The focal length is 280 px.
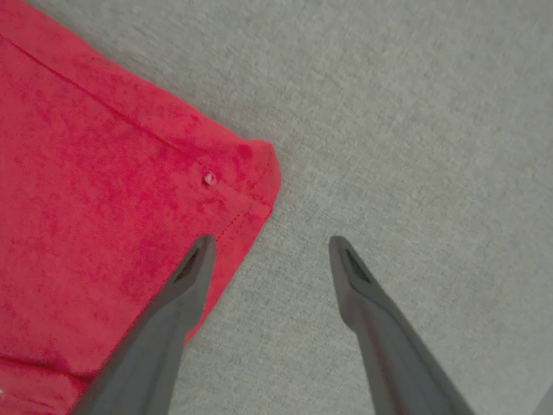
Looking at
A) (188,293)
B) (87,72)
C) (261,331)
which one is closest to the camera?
(188,293)

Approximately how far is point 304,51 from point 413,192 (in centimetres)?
9.2

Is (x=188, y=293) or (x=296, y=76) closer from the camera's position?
(x=188, y=293)

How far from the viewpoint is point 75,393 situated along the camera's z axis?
0.446 feet

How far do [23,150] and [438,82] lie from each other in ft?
0.659

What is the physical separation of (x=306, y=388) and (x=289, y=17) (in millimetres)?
199

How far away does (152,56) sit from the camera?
12.0 cm

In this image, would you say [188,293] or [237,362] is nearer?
[188,293]

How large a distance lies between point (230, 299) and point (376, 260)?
0.081 meters

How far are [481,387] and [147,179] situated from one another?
252 mm

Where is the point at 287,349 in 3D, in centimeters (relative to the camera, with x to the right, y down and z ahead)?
(0.6, 7.9, 15.8)

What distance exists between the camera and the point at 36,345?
13.2 centimetres

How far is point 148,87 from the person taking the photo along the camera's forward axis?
4.64 inches

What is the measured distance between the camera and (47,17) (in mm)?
107

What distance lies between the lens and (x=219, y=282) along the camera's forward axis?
142 mm

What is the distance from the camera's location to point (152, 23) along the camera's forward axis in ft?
0.388

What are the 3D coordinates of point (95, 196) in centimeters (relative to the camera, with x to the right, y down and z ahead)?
(-8.1, -0.5, 12.4)

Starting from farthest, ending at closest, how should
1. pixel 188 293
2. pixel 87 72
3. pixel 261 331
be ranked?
pixel 261 331, pixel 87 72, pixel 188 293

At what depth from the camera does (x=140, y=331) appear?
2.48 inches

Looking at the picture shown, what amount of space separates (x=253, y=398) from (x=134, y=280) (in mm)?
98

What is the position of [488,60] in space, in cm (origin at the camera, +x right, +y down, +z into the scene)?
(11.7, -8.2, 15.4)

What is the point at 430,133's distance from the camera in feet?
0.496

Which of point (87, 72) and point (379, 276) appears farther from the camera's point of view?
point (379, 276)
